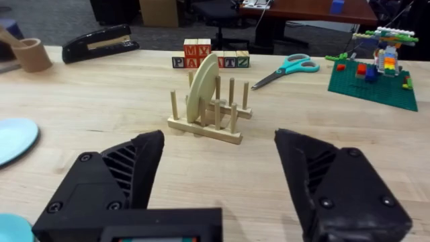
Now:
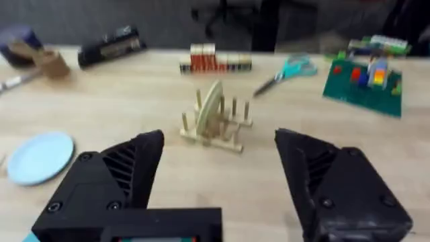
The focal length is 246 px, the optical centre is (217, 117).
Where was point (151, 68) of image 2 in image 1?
[141, 64]
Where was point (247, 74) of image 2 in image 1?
[245, 70]
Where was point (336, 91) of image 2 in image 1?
[342, 85]
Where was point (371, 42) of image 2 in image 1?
[376, 31]
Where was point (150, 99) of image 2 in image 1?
[137, 90]
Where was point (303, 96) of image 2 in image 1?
[306, 90]
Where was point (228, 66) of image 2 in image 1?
[224, 59]
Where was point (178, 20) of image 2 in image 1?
hidden
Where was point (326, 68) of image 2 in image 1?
[328, 65]
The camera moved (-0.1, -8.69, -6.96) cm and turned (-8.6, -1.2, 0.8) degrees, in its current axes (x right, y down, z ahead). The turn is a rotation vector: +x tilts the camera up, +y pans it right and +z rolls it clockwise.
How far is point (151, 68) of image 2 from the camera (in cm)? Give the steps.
In image 1: (141, 64)
Lens distortion: small
Without the rotation = (141, 64) rotated by (8.6, 1.2, -0.8) degrees = (142, 25)
Shift in y = 25 - 68 = -43 px
Pixels from centre = 25 - 117 = -92 px
Depth = (focal length × move down - pixels from centre × move ahead) / shift = (246 × (-8.69) - (-92) × (-6.96)) / (-43) = (-2137.74 - 640.32) / (-43) = -2778.06 / (-43) = 64.6 cm
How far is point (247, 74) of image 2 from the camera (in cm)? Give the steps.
In image 1: (245, 70)
Lens distortion: small
Without the rotation = (245, 70) rotated by (8.6, 1.2, -0.8) degrees = (251, 30)
Shift in y = 30 - 74 = -44 px
Pixels from centre = 30 - 117 = -87 px
Depth = (focal length × move down - pixels from centre × move ahead) / shift = (246 × (-8.69) - (-87) × (-6.96)) / (-44) = (-2137.74 - 605.52) / (-44) = -2743.26 / (-44) = 62.3 cm
